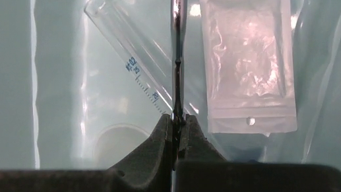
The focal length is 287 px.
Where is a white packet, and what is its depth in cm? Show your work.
Location: (251, 66)
Endpoints: (204, 63), (292, 57)
Size in pixels = √((292 − 204)² + (63 − 57)²) = 88 px
Physical size ≈ 6.1 cm
Distance from the camera = focal length × physical size / size in pixels = 287 × 6.1 / 88 = 19.9 cm
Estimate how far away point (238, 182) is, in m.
0.033
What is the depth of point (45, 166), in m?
0.213
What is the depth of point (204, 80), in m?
0.210
